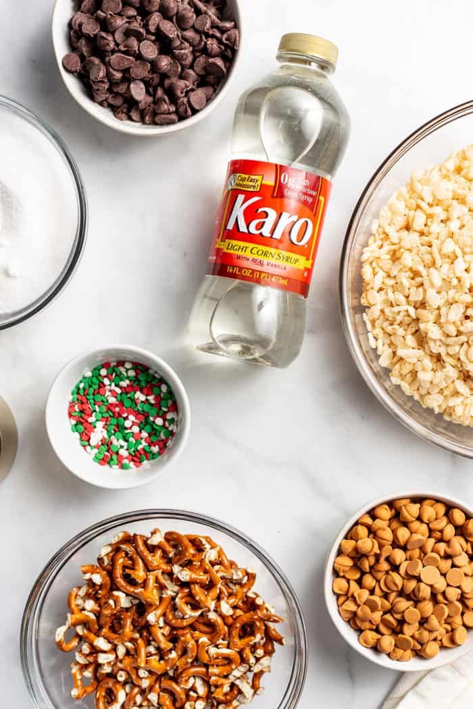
Please work out how wide the red karo label is. Use centimetres. Format: JSON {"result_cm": 6.0}
What's the grasp width for the karo corn syrup bottle @ (272, 207)? Use centimetres. Format: JSON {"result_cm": 6.1}
How wide must the gripper open to fit around the small white bowl of sprinkle @ (117, 416)? Use centimetres. Format: JSON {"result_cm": 8.9}
How far would I have to move to get from the white ceramic bowl @ (71, 443) to the karo corn syrup bottle @ (272, 207) in a straight line? Use centimetres. Format: JSON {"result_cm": 19.0}
So how long's the gold bottle cap @ (311, 48)? Use centimetres. Format: JSON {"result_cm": 3.4}
What is the longest dimension of the karo corn syrup bottle @ (272, 207)? Use centimetres. Format: JSON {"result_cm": 20.0}
